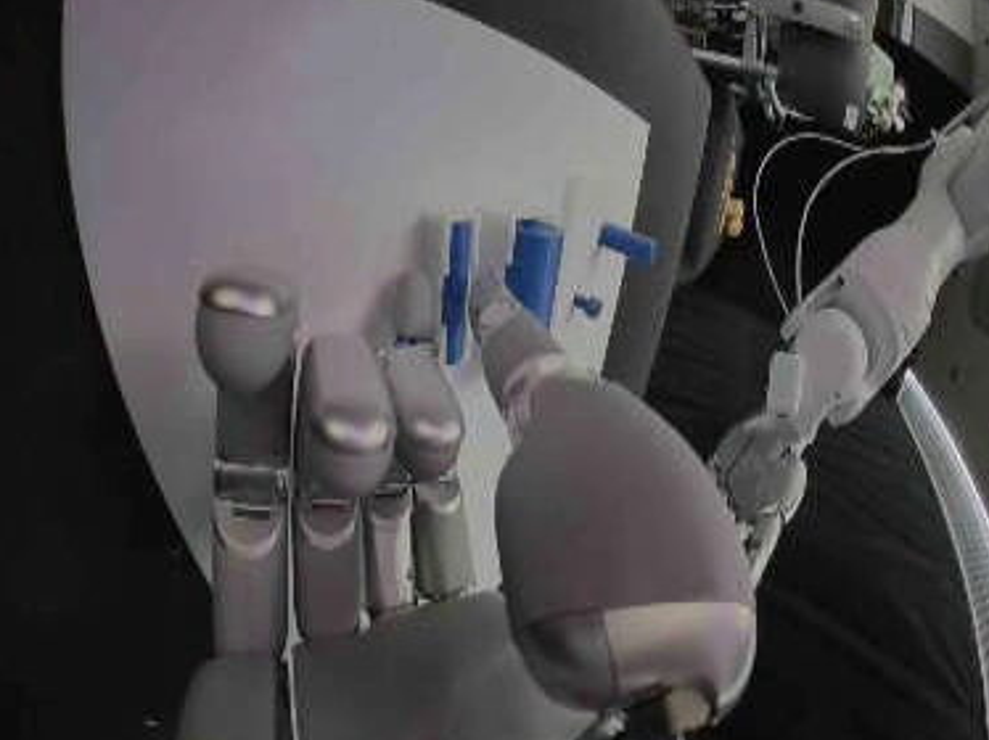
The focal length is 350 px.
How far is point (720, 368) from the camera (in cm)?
163.9
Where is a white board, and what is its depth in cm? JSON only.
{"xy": [308, 125], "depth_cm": 8.7}
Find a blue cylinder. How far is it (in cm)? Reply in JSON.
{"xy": [532, 273], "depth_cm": 15.4}
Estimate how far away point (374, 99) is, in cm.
9.9
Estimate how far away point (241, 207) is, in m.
0.082
